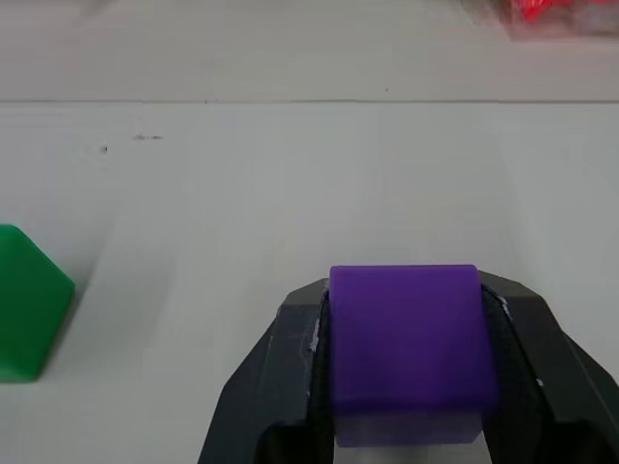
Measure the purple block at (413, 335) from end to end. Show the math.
True size ≈ 3.4 cm
Endpoints: (412, 266), (415, 444)
Size in the image = √((415 - 412)² + (444 - 266)²) = 178 px
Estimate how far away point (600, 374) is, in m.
0.063
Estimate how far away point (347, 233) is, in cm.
13.4
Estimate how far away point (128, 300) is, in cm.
12.0
